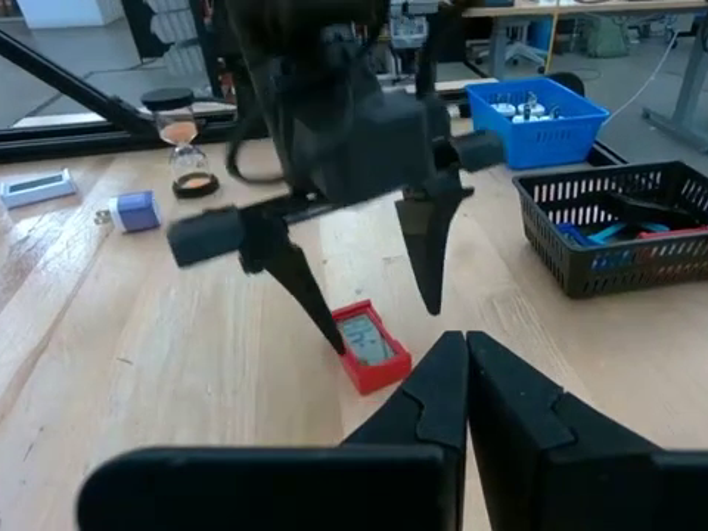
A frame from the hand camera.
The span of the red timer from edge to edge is 1.3 inches.
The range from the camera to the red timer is 11.2 inches.
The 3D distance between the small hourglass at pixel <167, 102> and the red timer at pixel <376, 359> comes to 12.8 inches.
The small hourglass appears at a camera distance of 17.1 inches.
